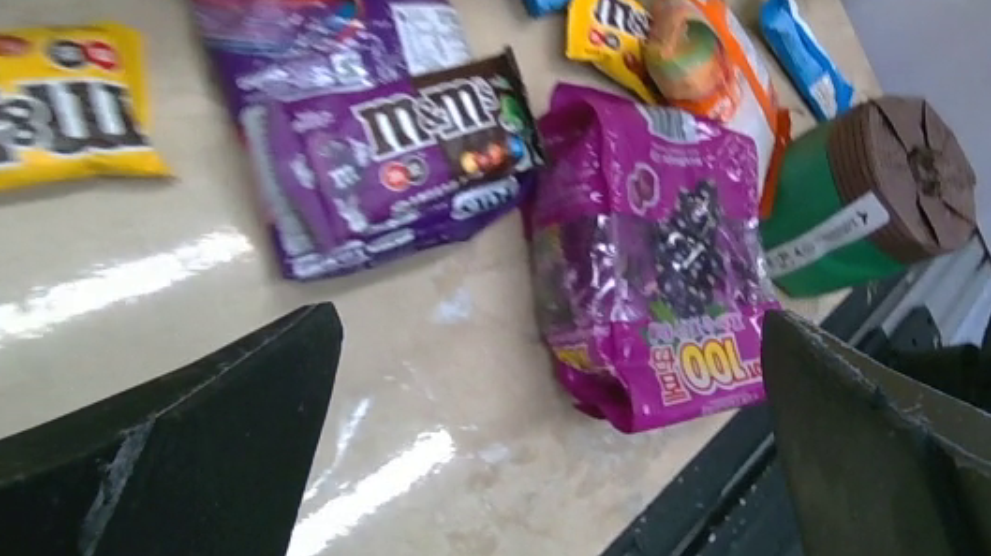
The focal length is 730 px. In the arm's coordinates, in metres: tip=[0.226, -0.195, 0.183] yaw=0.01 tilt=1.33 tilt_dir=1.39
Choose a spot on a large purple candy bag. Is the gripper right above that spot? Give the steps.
Large purple candy bag: at (652, 291)
Spot straight below the gripper: (270, 415)
Gap right in the image ≈ 0.158 m
Gap up in the image ≈ 0.068 m
Image right, in the arm's axes = (cos(yaw), sin(yaw)) = (cos(0.01), sin(0.01)) = (1.000, 0.010)
Image up, in the arm's axes = (-sin(yaw), cos(yaw)) = (-0.010, 1.000)
Move = gap right × image right + gap up × image up = 0.158 × (1.000, 0.010) + 0.068 × (-0.010, 1.000) = (0.157, 0.070) m
Goal = tip + move = (0.226, -0.195) + (0.157, 0.070) = (0.383, -0.125) m
Length of the move = √(0.157² + 0.070²) = 0.172 m
Lined up (within 0.02 m)? 0.172 ≥ 0.02, so no
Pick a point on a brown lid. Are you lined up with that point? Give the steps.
Brown lid: at (894, 150)
Spot straight below the gripper: (270, 415)
Gap right in the image ≈ 0.312 m
Gap up in the image ≈ 0.174 m
Image right, in the arm's axes = (cos(yaw), sin(yaw)) = (cos(0.01), sin(0.01)) = (1.000, 0.010)
Image up, in the arm's axes = (-sin(yaw), cos(yaw)) = (-0.010, 1.000)
Move = gap right × image right + gap up × image up = 0.312 × (1.000, 0.010) + 0.174 × (-0.010, 1.000) = (0.310, 0.177) m
Goal = tip + move = (0.226, -0.195) + (0.310, 0.177) = (0.536, -0.018) m
Length of the move = √(0.310² + 0.177²) = 0.357 m
Lined up (within 0.02 m)? 0.357 ≥ 0.02, so no
